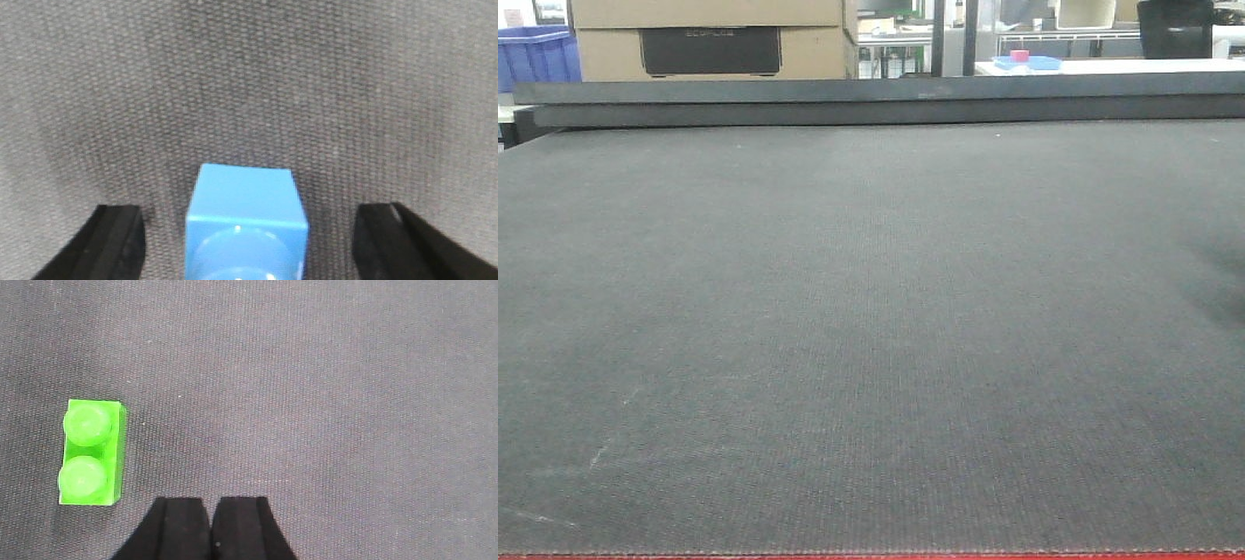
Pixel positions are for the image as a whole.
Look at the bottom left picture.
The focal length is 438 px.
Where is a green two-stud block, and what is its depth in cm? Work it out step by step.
Location: (92, 451)
Opposite edges: (88, 505), (96, 400)
Size in the image = sqrt((96 - 88)^2 + (505 - 400)^2) = 105 px
Real size ≈ 5.9 cm
Distance = focal length * real size / size in the image = 438 * 5.9 / 105 = 24.6 cm
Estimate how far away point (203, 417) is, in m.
0.296
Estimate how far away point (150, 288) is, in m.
0.304
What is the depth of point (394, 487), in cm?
29.9
